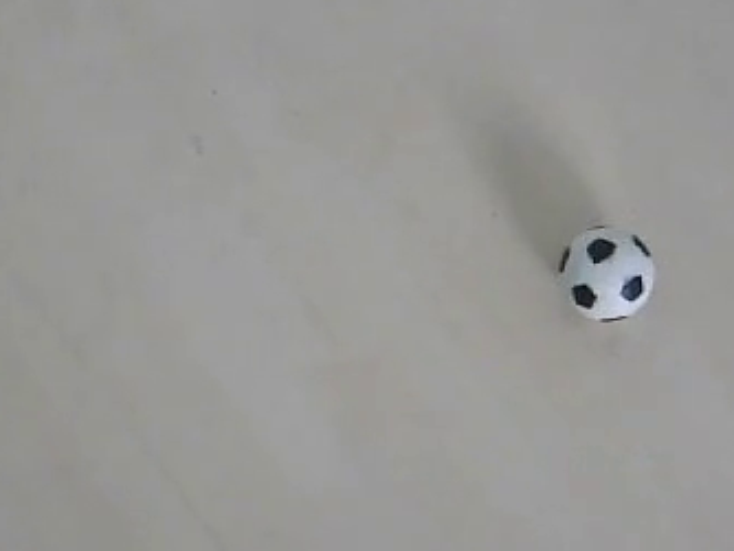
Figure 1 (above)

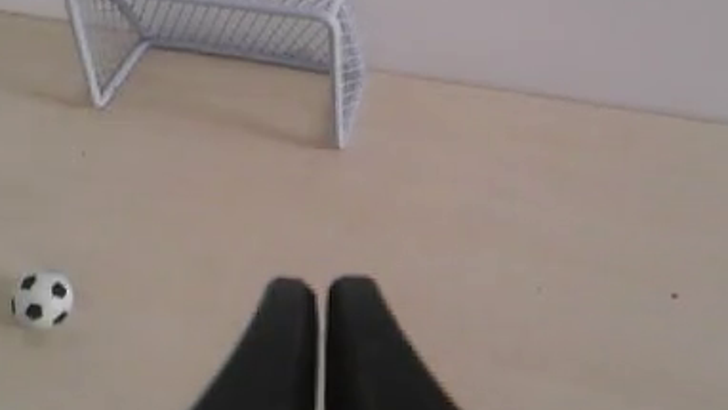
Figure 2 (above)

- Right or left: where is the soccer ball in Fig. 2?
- left
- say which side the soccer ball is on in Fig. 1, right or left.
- right
